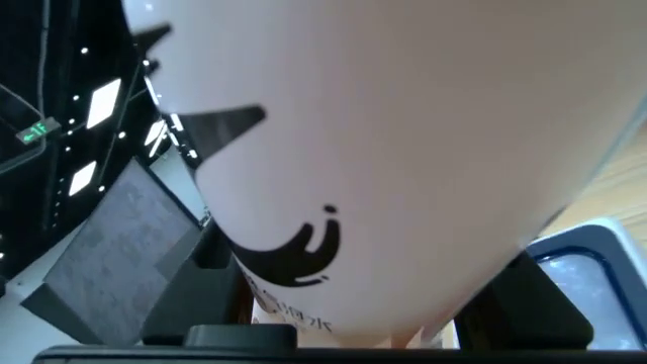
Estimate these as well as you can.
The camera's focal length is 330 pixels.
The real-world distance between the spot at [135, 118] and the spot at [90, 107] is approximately 0.55 m.
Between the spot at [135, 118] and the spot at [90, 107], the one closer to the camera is the spot at [90, 107].
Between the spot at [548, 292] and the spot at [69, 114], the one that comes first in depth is the spot at [548, 292].
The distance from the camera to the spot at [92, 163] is 3.36 m.
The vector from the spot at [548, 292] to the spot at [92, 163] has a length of 4.09 m.
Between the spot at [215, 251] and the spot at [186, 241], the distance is 0.64 m.
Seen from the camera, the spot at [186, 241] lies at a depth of 0.67 m.
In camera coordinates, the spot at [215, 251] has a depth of 0.09 m.
